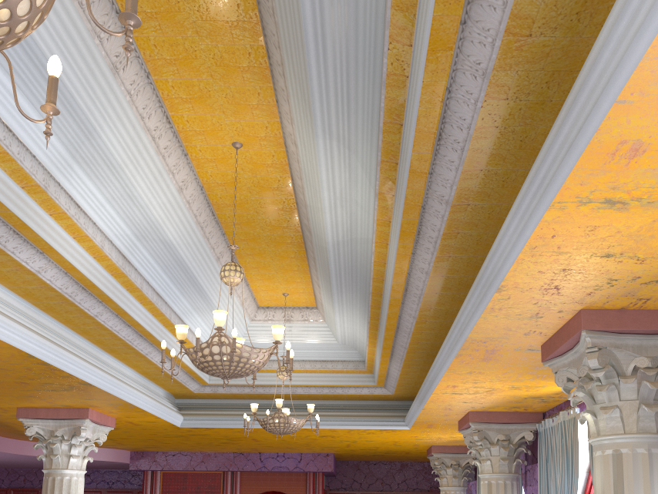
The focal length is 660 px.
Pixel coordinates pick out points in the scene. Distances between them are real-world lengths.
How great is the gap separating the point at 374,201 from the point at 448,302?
141 cm

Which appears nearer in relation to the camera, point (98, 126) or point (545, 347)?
point (98, 126)

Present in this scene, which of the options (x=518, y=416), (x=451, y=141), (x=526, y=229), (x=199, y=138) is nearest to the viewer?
(x=526, y=229)

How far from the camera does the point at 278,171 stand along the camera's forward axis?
6574 mm

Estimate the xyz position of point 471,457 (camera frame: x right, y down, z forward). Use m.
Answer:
(3.05, 4.38, 13.41)

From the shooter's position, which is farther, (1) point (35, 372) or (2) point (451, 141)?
(1) point (35, 372)

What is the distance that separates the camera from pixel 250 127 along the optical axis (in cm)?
593

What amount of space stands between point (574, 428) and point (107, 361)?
5.98m

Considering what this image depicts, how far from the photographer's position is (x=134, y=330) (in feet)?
25.8

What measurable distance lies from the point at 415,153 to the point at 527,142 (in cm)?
66

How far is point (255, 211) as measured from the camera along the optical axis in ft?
24.1

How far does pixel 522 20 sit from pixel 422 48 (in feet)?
1.68

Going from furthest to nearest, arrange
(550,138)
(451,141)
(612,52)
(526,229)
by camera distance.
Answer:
(451,141), (526,229), (550,138), (612,52)

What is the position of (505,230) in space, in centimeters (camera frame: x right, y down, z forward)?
(99, -9, 381)

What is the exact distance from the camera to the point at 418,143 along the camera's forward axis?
4.07 metres

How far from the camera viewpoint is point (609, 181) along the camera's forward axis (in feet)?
10.0

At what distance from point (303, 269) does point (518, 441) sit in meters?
3.93

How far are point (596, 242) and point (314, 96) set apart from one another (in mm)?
2058

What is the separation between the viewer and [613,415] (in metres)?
4.69

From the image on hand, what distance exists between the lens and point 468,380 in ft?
23.2

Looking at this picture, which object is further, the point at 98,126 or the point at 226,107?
the point at 226,107

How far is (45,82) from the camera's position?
4621 mm

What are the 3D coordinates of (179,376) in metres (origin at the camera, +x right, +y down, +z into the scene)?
(-2.30, 1.94, 10.00)
